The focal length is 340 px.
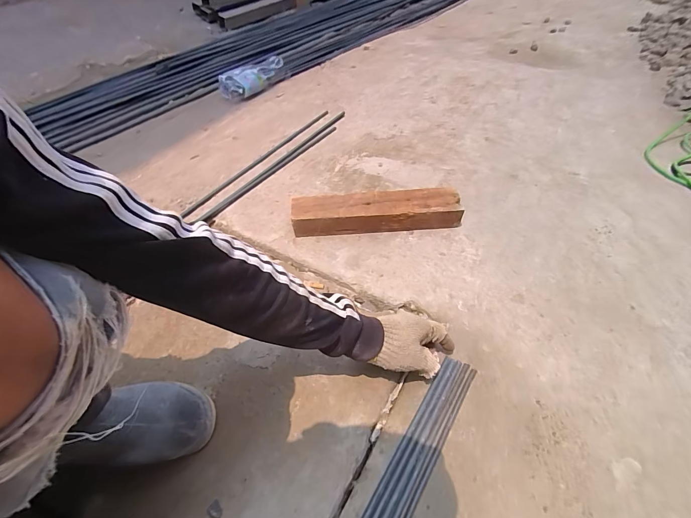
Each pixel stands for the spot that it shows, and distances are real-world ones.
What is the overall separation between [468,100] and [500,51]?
57.7 centimetres

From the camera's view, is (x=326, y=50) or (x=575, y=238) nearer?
(x=575, y=238)

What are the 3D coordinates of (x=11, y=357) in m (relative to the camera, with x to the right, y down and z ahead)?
(-0.146, 0.043, 0.147)

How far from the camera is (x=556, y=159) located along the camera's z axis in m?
0.846

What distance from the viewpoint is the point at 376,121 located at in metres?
1.035

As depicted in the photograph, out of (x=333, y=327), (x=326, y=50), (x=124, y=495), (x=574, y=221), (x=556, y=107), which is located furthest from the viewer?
(x=326, y=50)

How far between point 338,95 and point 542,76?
2.459ft

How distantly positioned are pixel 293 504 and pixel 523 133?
1021mm

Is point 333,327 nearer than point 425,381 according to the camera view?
Yes

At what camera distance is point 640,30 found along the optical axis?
5.039ft

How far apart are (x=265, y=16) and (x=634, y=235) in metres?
2.163

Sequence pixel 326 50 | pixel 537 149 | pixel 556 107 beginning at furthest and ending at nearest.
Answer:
pixel 326 50
pixel 556 107
pixel 537 149

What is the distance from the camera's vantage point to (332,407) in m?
0.485

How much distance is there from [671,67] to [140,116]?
188.7 centimetres

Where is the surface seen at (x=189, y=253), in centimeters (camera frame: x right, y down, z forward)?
(-12.4, -0.5, 26.6)

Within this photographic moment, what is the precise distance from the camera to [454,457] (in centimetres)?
43.4

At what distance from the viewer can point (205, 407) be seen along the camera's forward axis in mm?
462

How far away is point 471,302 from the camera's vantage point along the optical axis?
0.579m

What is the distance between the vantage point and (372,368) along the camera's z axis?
1.694 feet

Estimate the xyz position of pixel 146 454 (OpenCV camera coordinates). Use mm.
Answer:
(-254, 249, 430)

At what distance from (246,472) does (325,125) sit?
2.935 feet

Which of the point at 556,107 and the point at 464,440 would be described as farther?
the point at 556,107

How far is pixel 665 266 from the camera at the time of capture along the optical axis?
2.015ft
